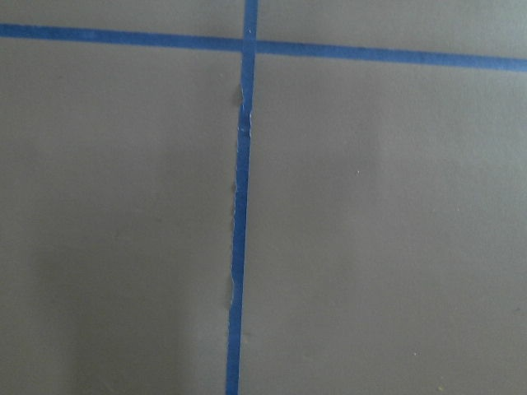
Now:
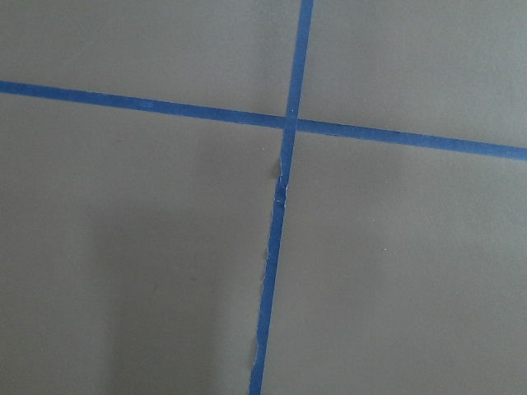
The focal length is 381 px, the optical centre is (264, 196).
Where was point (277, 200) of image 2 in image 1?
[241, 129]
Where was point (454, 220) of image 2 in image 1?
[427, 137]
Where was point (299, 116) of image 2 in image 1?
[257, 37]
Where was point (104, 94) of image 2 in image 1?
[41, 26]
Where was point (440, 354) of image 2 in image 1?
[421, 275]
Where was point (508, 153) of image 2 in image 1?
[476, 63]
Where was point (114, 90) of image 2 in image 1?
[51, 21]
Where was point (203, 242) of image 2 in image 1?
[166, 180]
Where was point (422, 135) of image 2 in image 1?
[387, 49]
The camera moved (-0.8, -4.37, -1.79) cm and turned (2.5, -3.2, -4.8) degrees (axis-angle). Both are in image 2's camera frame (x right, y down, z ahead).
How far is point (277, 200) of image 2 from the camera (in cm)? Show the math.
Match in image 1: (241, 129)
Lens distortion: small
Without the rotation = (241, 129) rotated by (-2.5, 3.2, 4.8) degrees = (267, 145)
Disparity in y = 145 - 200 = -55 px
Pixels from centre = 145 - 196 = -51 px
Depth = (focal length * move down - pixels from centre * move ahead) / disparity = (381 * (-4.37) - (-51) * (-1.79)) / (-55) = (-1664.97 - 91.29) / (-55) = -1756.26 / (-55) = 31.9 cm
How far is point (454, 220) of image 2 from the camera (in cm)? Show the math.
Match in image 1: (427, 137)
Lens distortion: small
Without the rotation = (427, 137) rotated by (-2.5, 3.2, 4.8) degrees = (456, 168)
Disparity in y = 168 - 220 = -52 px
Pixels from centre = 168 - 196 = -28 px
Depth = (focal length * move down - pixels from centre * move ahead) / disparity = (381 * (-4.37) - (-28) * (-1.79)) / (-52) = (-1664.97 - 50.12) / (-52) = -1715.09 / (-52) = 33.0 cm
